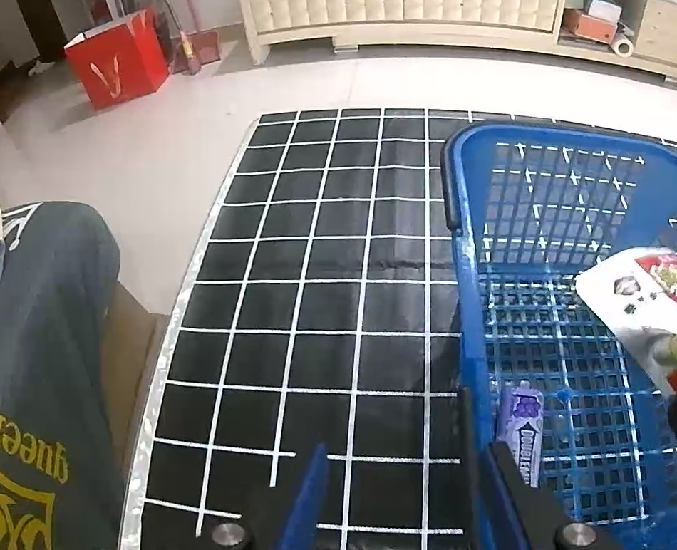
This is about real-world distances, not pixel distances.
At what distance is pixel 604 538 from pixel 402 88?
1454 millimetres

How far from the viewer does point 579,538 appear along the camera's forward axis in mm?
62

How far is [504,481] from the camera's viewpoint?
0.290 feet

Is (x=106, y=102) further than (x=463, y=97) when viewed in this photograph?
Yes

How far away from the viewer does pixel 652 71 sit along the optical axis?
51.40 inches

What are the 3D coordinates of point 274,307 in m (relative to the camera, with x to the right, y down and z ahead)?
(-0.052, 0.026, 0.355)

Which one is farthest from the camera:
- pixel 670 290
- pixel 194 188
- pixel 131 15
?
pixel 131 15

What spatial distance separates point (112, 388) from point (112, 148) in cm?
117.4

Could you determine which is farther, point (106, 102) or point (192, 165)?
point (106, 102)

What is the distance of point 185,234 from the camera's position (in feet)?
3.577

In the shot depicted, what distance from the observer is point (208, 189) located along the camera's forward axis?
117.7cm

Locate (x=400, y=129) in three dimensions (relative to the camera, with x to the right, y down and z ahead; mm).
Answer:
(65, -167, 474)

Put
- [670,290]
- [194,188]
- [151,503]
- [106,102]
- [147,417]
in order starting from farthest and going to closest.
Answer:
[106,102]
[194,188]
[147,417]
[151,503]
[670,290]

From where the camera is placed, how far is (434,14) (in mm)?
1361

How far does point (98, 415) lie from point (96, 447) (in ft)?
0.148

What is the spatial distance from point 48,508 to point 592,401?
606 mm

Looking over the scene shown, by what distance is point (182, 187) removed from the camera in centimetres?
120.8

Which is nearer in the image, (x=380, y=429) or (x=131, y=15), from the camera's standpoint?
(x=380, y=429)

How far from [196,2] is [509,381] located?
6.866 feet

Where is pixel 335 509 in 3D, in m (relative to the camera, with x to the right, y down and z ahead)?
(-0.006, 0.150, 0.253)

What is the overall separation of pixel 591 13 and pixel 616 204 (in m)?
1.508

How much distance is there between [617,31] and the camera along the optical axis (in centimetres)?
125.2

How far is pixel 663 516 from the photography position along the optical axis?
0.197 m
